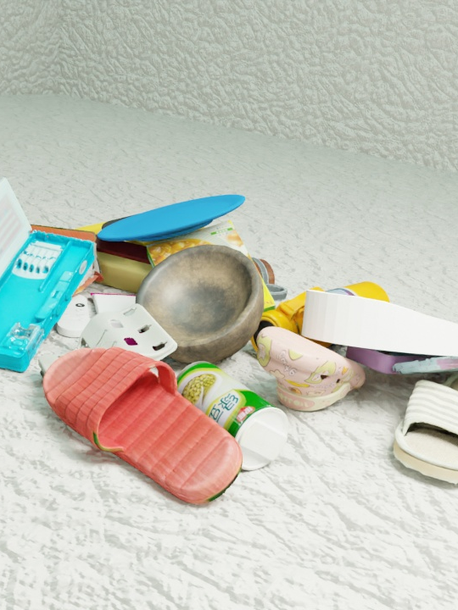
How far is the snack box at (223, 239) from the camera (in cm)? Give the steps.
Opposite edges: (146, 248), (273, 297)
Physical size across the view ~ 18.8 cm
Size in the image = sqrt((273 - 146)**2 + (297 - 248)**2) = 136 px
Focal length ~ 780 px
Distance = focal length * physical size / size in the image = 780 * 18.8 / 136 = 107.8 cm
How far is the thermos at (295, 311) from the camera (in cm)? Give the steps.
Opposite edges: (251, 339), (383, 289)
Physical size across the view ~ 19.3 cm
Size in the image = sqrt((383 - 251)**2 + (339 - 289)**2) = 141 px
Distance = focal length * physical size / size in the image = 780 * 19.3 / 141 = 106.8 cm
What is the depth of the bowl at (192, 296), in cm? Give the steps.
Opposite edges: (137, 303), (264, 303)
Physical size across the view ~ 15.9 cm
Size in the image = 264 - 137 = 127 px
Distance = focal length * physical size / size in the image = 780 * 15.9 / 127 = 97.7 cm
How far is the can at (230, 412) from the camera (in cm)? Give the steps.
Opposite edges: (193, 362), (274, 461)
Physical size across the view ~ 12.9 cm
Size in the image = sqrt((274 - 193)**2 + (461 - 362)**2) = 128 px
Distance = focal length * physical size / size in the image = 780 * 12.9 / 128 = 78.6 cm
